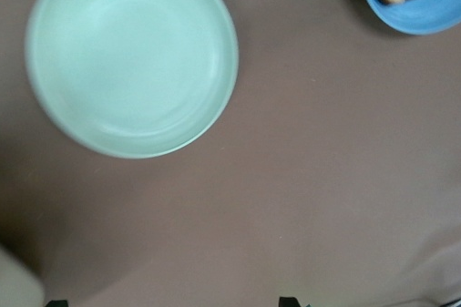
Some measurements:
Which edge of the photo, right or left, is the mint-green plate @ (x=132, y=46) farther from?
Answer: right
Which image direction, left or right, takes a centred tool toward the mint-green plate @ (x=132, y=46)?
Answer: left
